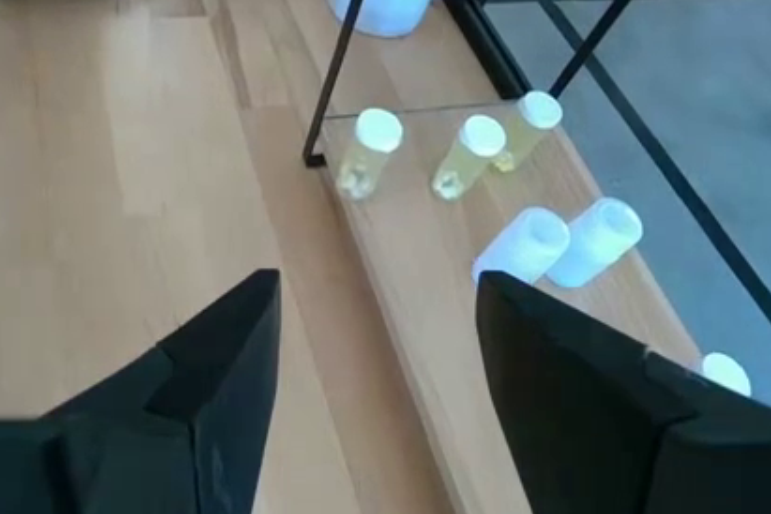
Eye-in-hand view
Q: To find the small white cylindrical bottle at (x=606, y=229) in the image after spotting the white ribbed cap at (x=377, y=126), should I look left or right?
A: right
Q: Turning the camera which way, left or right, would succeed in moving the small white cylindrical bottle at (x=606, y=229) toward the centre of the frame?
A: right
